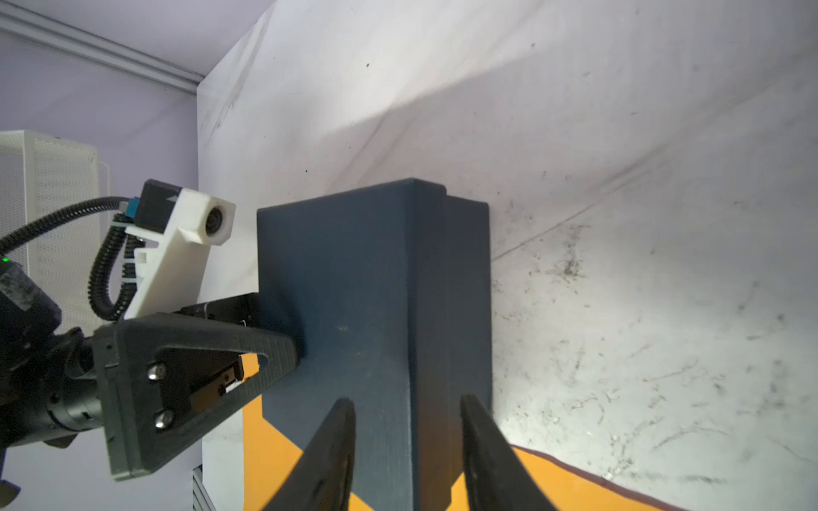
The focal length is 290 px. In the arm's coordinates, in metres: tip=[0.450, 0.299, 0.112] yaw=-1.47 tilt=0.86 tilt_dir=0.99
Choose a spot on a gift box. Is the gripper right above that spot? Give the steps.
Gift box: at (345, 288)
Where the gripper would land: (431, 393)
Offset right in the picture ≈ -0.042 m
Offset up in the picture ≈ 0.033 m
Picture right, in the arm's axes = (cos(yaw), sin(yaw)) = (cos(-1.47), sin(-1.47)) = (0.101, -0.995)
Picture up, in the arm's axes = (-sin(yaw), cos(yaw)) = (0.995, 0.101)
Move = offset right * picture right + offset up * picture up = -0.042 * (0.101, -0.995) + 0.033 * (0.995, 0.101) = (0.029, 0.045) m
Goal = tip + move = (0.450, 0.299) + (0.029, 0.045) = (0.479, 0.344) m
Length of the move = sqrt(0.029^2 + 0.045^2) = 0.054 m
Lined up (within 0.02 m)? 0.054 >= 0.02, so no
